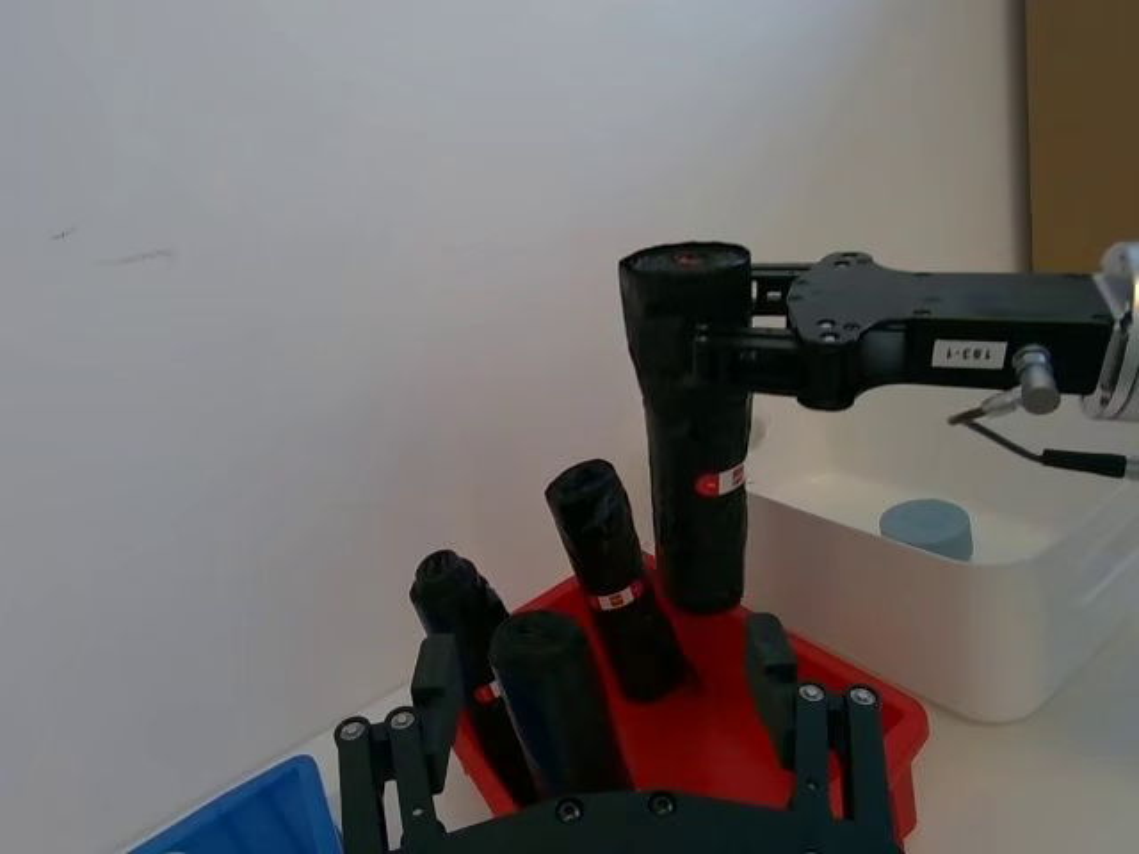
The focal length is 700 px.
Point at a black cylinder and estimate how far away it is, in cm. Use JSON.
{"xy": [543, 662], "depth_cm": 27.1}
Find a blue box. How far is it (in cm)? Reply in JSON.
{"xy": [274, 813], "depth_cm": 38.6}
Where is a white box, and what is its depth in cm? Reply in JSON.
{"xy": [983, 636], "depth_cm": 33.7}
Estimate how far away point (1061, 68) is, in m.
0.723
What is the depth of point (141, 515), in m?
0.435
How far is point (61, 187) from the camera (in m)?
0.389
